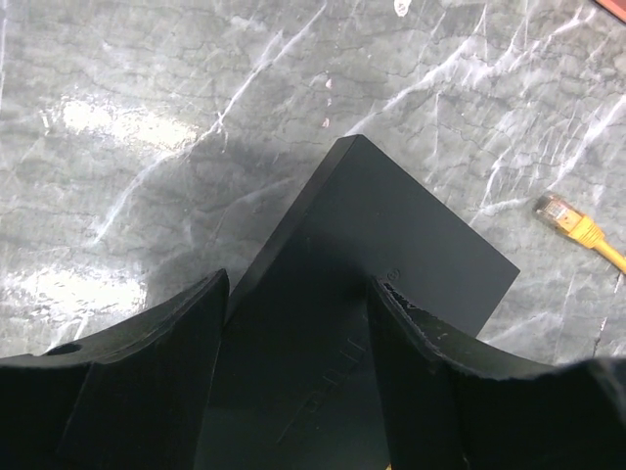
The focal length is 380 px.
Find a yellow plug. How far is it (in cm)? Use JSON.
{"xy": [553, 210], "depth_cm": 20.2}
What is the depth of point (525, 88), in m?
0.186
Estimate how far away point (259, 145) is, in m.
0.156
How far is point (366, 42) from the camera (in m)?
0.161
